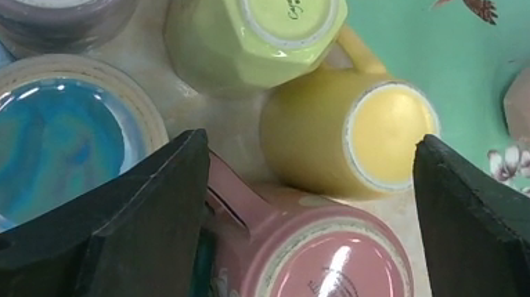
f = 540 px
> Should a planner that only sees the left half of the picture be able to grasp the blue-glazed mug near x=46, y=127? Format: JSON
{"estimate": "yes"}
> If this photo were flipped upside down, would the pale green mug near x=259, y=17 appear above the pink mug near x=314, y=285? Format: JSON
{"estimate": "no"}
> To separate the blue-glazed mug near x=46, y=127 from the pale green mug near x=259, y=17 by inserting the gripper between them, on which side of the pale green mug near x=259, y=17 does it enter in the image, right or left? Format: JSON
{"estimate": "left"}
